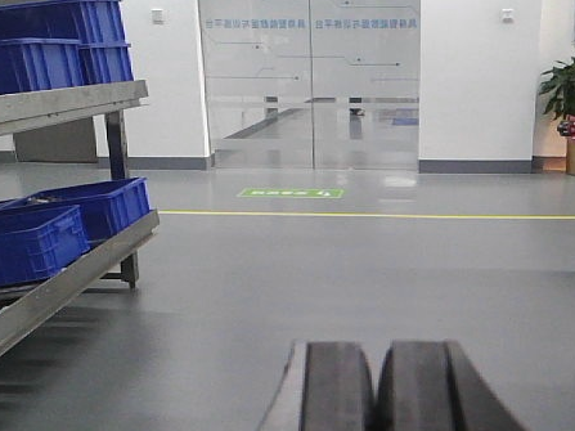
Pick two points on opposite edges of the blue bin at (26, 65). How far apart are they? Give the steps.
Real span ≈ 13.6 cm
Opposite edges: (24, 39), (29, 90)
Span in the image = sqrt((29 - 24)^2 + (90 - 39)^2) = 51 px
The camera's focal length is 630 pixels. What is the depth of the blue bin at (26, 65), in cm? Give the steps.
Distance = focal length * real span / span in the image = 630 * 13.6 / 51 = 168.0 cm
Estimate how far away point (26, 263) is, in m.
1.868
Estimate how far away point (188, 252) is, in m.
3.217
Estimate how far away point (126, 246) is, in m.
2.309
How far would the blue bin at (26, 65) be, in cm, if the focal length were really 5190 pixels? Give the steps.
Distance = focal length * real span / span in the image = 5190 * 13.6 / 51 = 1384.0 cm
